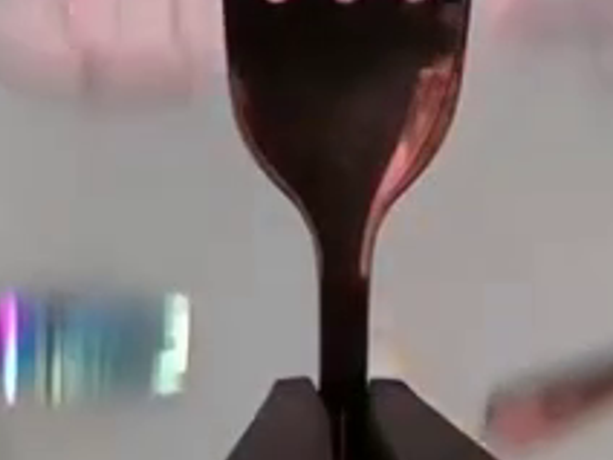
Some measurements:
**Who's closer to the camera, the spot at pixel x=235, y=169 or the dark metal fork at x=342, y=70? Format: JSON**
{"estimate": "dark metal fork at x=342, y=70"}

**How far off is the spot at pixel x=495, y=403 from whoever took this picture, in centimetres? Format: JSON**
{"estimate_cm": 30.8}

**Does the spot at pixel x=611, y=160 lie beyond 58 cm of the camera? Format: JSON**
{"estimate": false}

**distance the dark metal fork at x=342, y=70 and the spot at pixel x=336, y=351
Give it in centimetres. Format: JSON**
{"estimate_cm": 2.9}

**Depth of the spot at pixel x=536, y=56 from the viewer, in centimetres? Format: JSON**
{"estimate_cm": 30.6}

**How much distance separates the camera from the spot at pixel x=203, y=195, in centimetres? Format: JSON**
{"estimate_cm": 29.8}

